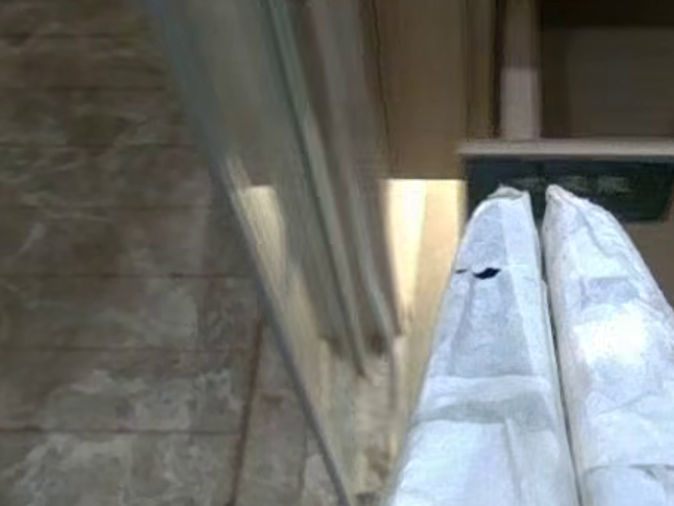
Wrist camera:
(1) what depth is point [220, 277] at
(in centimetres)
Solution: ~87.4 centimetres
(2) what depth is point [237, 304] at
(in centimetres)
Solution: ~85.9 centimetres
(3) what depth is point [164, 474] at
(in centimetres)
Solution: ~77.6 centimetres
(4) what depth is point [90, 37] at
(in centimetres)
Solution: ~105.8 centimetres
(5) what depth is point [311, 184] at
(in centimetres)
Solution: ~58.0 centimetres
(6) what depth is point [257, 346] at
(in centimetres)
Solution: ~83.9 centimetres
